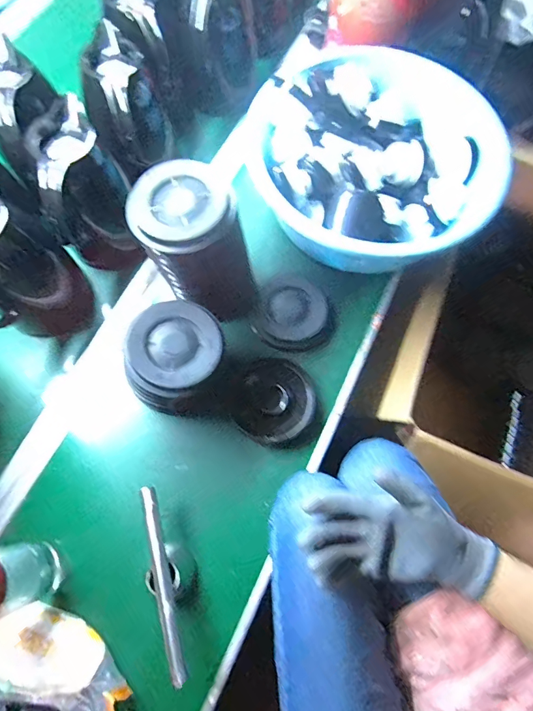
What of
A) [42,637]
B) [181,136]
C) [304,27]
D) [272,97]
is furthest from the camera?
[304,27]

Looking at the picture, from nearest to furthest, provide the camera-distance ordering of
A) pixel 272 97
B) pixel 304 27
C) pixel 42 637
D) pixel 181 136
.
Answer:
pixel 42 637
pixel 272 97
pixel 181 136
pixel 304 27

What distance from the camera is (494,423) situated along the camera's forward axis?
87.8cm

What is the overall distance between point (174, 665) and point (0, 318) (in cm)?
45.9

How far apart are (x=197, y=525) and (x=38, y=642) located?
20.6 centimetres

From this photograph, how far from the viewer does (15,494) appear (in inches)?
22.97

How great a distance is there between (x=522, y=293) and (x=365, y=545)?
75.5 centimetres

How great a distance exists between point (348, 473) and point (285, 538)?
4.24 inches

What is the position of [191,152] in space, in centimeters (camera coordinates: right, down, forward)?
(-13.0, -35.3, 70.9)

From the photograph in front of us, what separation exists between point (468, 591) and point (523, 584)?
5.1 cm

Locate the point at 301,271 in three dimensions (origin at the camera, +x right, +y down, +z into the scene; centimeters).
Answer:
(5.5, -13.0, 63.4)

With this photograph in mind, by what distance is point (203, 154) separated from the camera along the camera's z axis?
739mm

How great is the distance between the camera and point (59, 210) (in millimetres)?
497

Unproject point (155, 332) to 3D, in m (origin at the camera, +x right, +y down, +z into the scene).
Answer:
(-0.133, -0.027, 0.489)

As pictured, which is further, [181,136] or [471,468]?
[181,136]

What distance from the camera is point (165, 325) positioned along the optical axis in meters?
0.493

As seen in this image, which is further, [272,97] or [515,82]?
[515,82]

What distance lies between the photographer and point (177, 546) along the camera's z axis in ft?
1.719

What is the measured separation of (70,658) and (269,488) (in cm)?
28.8

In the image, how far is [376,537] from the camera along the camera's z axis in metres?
0.404

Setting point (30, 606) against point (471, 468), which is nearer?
point (30, 606)

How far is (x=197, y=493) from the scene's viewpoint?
549mm

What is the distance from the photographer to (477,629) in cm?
41.2
